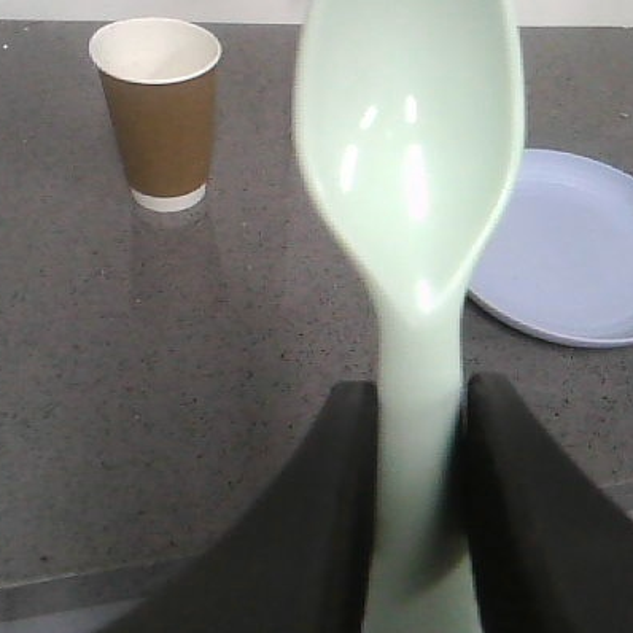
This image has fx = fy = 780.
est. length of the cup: 14.8 cm.
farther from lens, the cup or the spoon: The cup.
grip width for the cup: 7.1 cm.
